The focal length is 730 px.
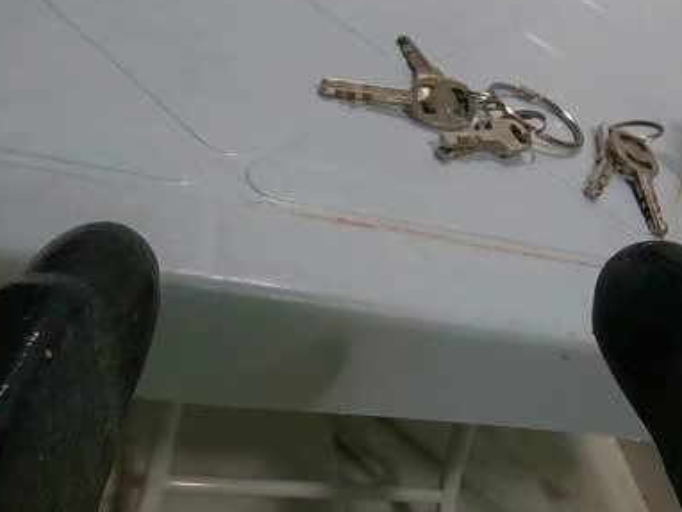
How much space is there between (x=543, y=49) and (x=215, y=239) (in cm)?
23.4

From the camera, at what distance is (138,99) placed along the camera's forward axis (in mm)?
202

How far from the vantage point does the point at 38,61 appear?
7.89 inches

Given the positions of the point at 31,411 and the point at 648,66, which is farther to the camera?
the point at 648,66

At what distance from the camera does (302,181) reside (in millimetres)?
198

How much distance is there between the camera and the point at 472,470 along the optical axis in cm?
104.9

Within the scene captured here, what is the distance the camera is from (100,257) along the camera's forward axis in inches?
3.52

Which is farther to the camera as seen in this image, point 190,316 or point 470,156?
point 470,156

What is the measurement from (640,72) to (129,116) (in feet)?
0.891

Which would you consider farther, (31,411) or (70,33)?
(70,33)

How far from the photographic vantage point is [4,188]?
0.517 ft

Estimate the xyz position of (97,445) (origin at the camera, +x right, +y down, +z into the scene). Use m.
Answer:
(-0.027, 0.021, 0.082)

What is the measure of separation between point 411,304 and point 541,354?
39 mm

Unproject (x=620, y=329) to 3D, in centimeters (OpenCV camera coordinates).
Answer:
(3.7, 1.0, 9.8)

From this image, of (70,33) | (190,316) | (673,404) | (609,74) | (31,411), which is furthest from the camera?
(609,74)

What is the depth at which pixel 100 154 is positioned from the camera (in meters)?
0.178

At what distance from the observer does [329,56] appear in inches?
10.32

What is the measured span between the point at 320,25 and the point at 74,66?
0.360 feet

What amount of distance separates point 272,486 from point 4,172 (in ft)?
2.589

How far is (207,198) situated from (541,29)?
0.821 feet

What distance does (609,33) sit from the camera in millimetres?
396

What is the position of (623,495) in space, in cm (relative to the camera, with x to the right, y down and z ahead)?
(41.7, 35.0, 110.2)

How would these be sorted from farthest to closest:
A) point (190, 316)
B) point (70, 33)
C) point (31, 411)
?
1. point (70, 33)
2. point (190, 316)
3. point (31, 411)
